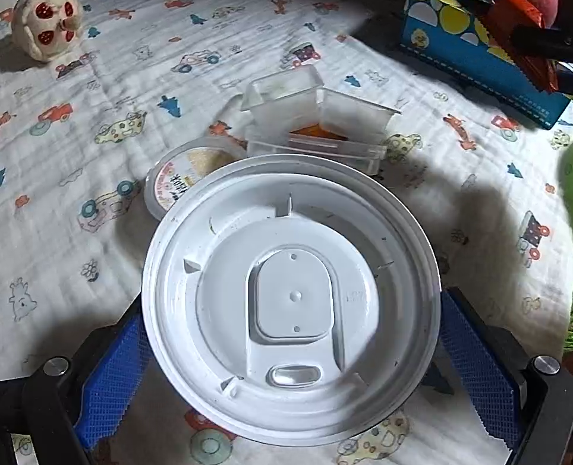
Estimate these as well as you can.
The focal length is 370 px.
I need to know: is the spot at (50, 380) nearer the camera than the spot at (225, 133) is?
Yes.
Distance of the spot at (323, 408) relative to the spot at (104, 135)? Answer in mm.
Approximately 262 mm.
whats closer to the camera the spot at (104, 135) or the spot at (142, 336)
The spot at (142, 336).
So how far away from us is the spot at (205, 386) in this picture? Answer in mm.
Approximately 98 mm.
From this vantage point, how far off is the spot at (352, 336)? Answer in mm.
Approximately 111 mm.
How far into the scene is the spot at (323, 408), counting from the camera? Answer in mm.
Approximately 99 mm.
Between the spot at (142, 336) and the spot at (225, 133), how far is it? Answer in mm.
Approximately 210 mm.
